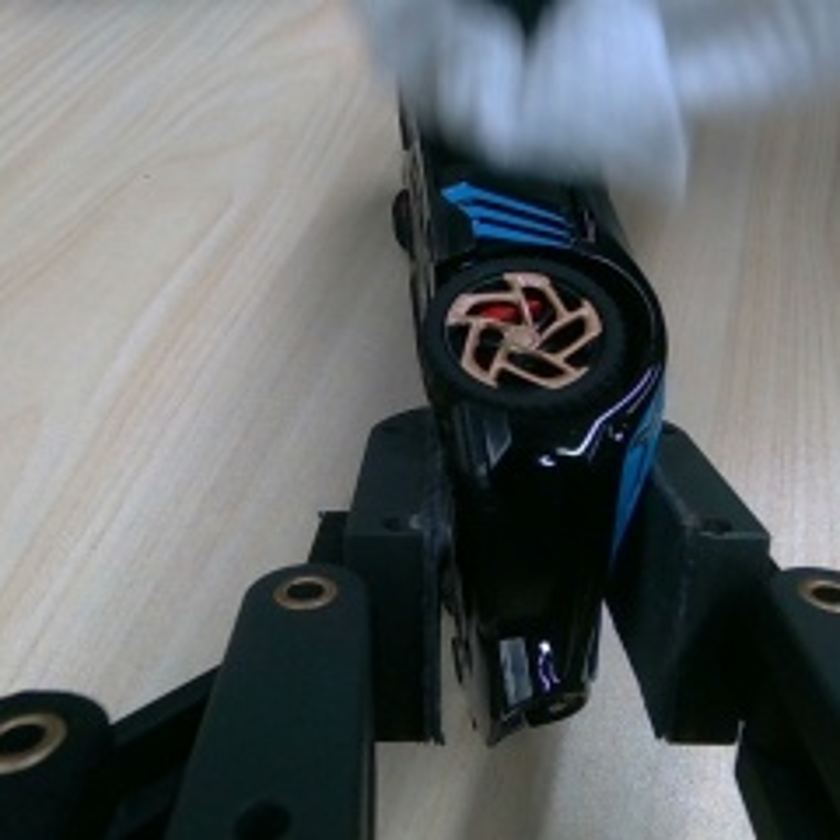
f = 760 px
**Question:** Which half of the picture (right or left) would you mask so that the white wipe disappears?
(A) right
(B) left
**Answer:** (A) right

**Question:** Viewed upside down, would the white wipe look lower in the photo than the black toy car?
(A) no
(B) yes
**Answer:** (B) yes

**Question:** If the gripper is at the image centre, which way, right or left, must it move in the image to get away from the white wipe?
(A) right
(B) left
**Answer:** (B) left

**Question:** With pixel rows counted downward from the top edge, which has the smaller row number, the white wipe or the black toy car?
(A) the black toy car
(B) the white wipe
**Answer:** (B) the white wipe

